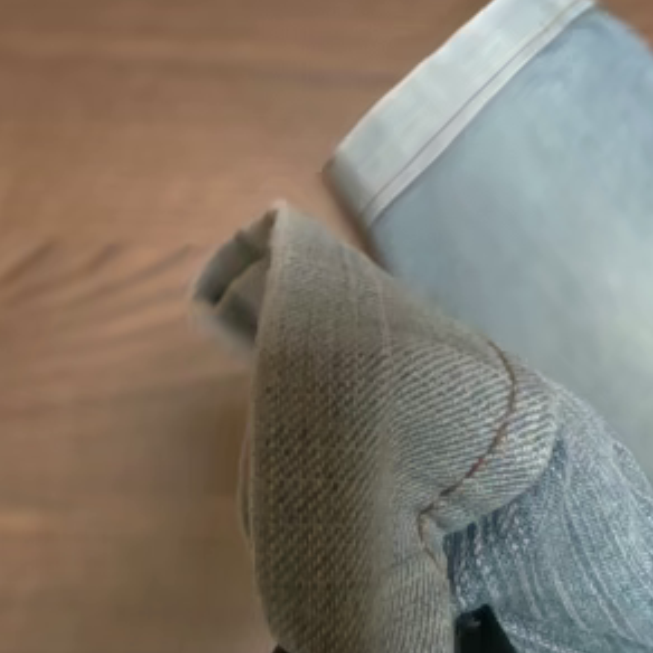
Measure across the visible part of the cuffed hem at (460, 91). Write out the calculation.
Actual size ≈ 3.7 cm
Edges: (428, 59), (480, 111)
Apparent size = √((480 − 428)² + (111 − 59)²) = 74 px
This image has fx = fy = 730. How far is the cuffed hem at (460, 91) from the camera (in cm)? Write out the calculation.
Distance = focal length × actual size / apparent size = 730 × 3.7 / 74 = 36.5 cm
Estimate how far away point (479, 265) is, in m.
0.360
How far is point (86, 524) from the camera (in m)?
0.332
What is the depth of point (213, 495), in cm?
34.0
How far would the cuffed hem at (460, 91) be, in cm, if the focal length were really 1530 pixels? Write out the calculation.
Distance = focal length × actual size / apparent size = 1530 × 3.7 / 74 = 76.5 cm
